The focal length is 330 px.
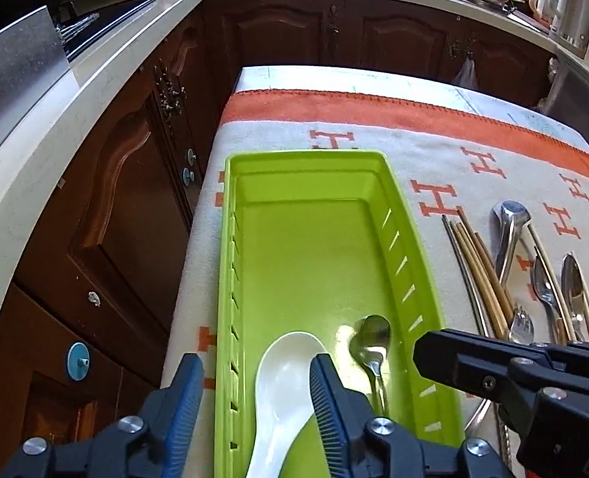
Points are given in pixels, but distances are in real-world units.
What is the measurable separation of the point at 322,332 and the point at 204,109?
686mm

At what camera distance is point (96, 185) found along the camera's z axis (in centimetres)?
29.8

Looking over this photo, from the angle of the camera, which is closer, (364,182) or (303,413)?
(303,413)

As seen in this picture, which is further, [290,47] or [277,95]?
[290,47]

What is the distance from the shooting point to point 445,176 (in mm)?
303

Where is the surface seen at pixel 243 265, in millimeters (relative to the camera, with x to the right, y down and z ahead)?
(-36, 18, 227)

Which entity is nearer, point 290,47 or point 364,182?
point 364,182

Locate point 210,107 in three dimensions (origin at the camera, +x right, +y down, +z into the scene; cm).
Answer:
(-20.8, -34.8, 78.9)

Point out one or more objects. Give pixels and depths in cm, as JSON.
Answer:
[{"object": "green tray", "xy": [406, 261], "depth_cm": 20.2}, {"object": "white ceramic spoon", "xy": [281, 400], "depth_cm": 16.5}]

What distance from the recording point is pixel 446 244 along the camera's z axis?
250mm

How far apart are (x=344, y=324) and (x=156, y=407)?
0.144m

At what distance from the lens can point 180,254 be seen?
0.578m

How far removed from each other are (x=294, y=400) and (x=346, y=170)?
0.169m

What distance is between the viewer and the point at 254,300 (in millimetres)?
211

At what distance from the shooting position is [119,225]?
352 millimetres

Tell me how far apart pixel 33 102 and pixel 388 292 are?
13.75 inches

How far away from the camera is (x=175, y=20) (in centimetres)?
45.4

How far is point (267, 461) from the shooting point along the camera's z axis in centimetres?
13.4
